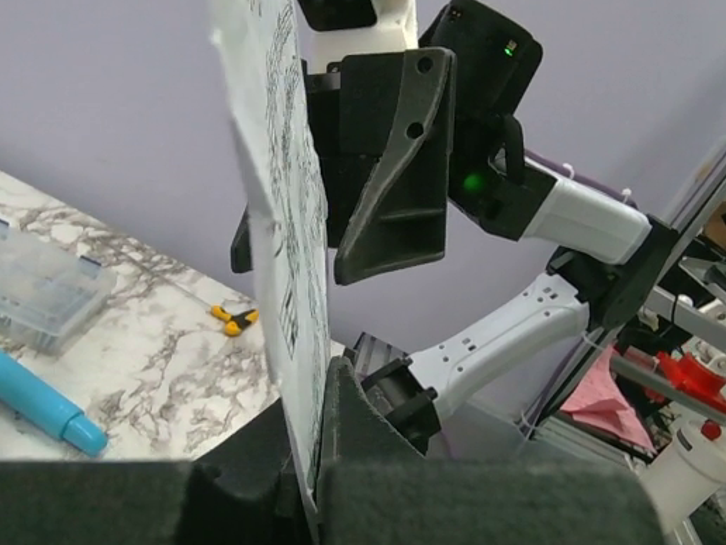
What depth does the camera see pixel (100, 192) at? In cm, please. 86.4 centimeters
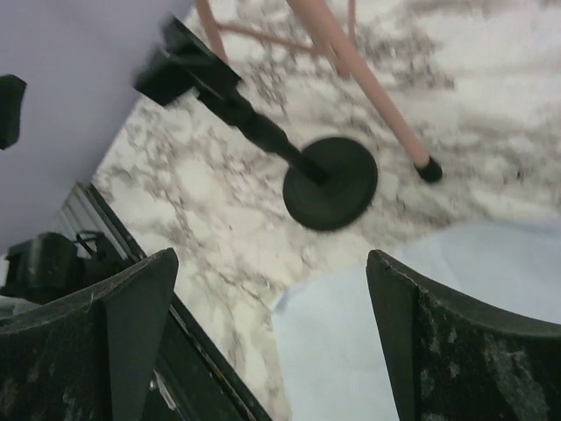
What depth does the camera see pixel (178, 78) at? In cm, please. 20.2 centimeters
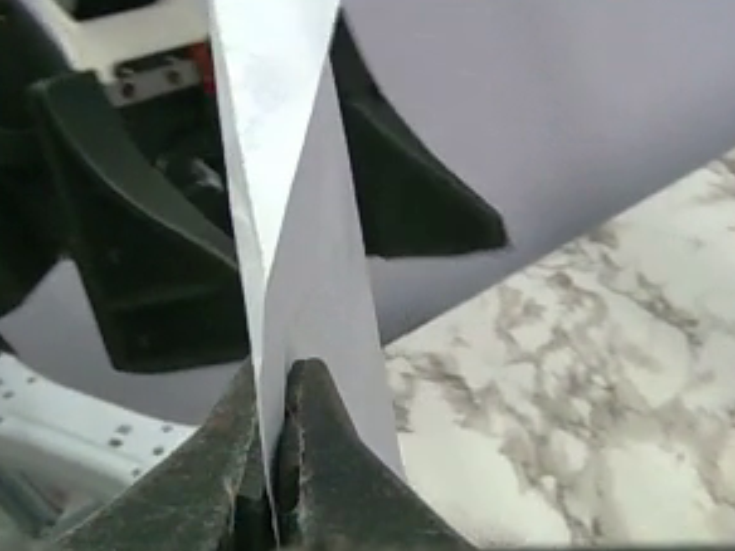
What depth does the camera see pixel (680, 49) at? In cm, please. 82.7 centimeters
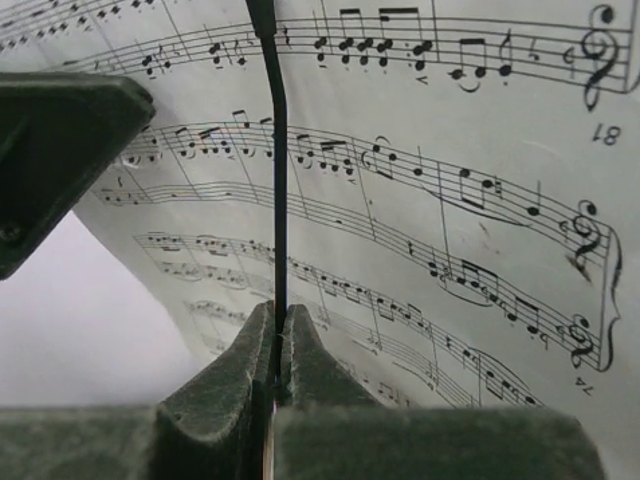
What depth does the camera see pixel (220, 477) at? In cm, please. 4.8 centimeters
